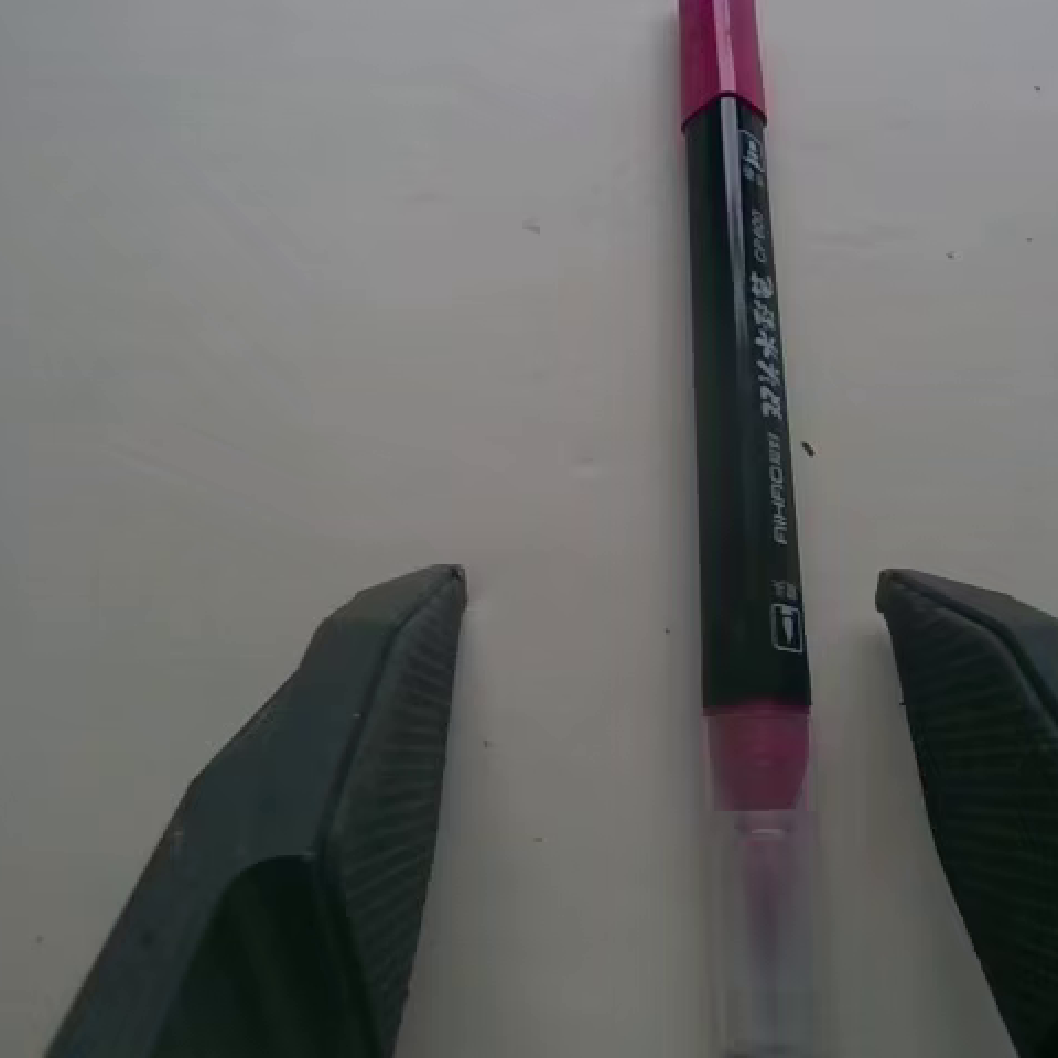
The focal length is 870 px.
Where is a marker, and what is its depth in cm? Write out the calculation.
Location: (746, 444)
Endpoints: (697, 530), (797, 527)
Size in the image = √((797 − 697)² + (530 − 527)²) = 100 px
Real size ≈ 1.2 cm
Distance = focal length × real size / size in the image = 870 × 1.2 / 100 = 10.4 cm
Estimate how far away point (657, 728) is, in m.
0.103
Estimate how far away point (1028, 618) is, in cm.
8.0
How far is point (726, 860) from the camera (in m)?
0.095
